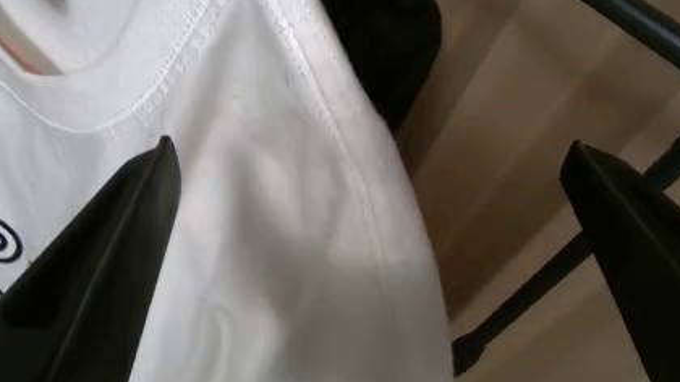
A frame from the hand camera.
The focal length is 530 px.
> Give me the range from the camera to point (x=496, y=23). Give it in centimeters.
Approximately 71.7 cm.
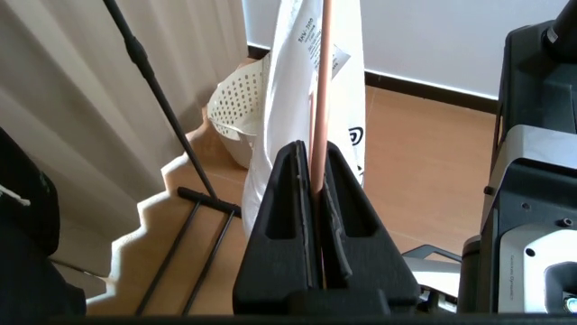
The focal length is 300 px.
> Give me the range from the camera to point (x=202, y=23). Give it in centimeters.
Approximately 130.5 cm.
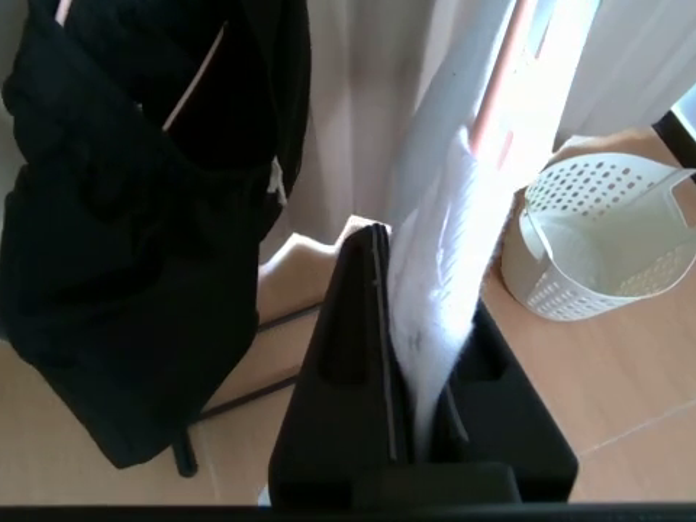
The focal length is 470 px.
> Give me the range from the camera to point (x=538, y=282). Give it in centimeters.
Approximately 115.6 cm.
